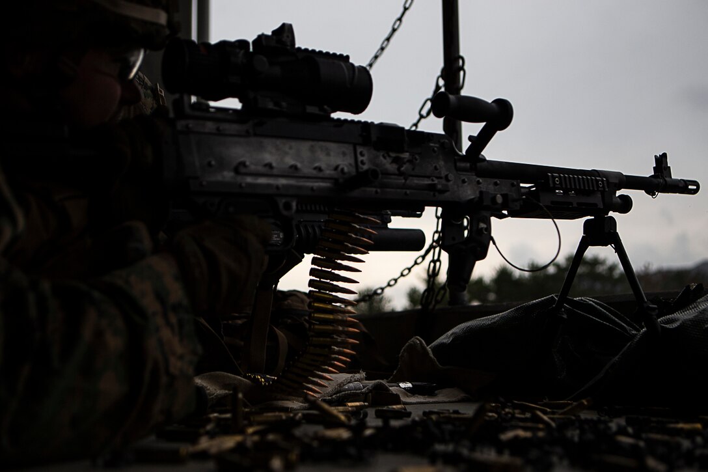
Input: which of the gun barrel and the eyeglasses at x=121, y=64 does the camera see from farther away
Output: the gun barrel
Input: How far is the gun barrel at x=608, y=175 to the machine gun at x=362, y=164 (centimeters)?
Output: 50 centimeters
